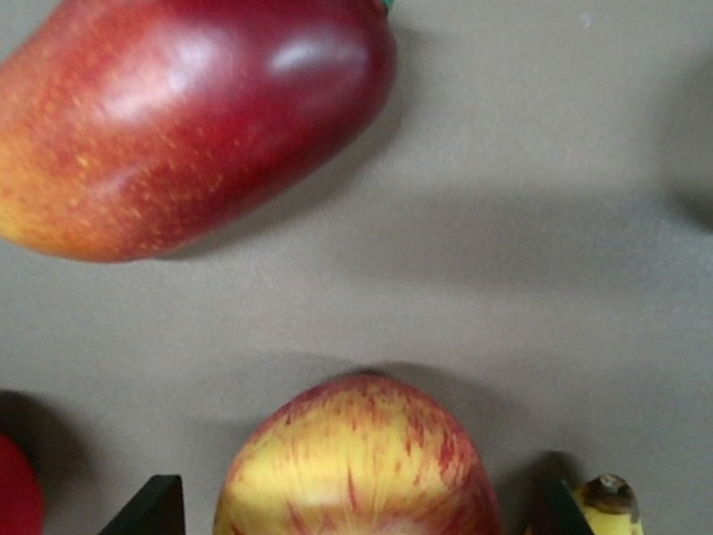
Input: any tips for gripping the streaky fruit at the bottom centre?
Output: Grip gently around its sides
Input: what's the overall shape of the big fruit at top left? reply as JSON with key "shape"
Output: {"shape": "elongated oval"}
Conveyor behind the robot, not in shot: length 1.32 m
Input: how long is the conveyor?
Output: 1.32 m
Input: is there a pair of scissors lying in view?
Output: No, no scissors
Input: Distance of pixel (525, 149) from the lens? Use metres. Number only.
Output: 0.177
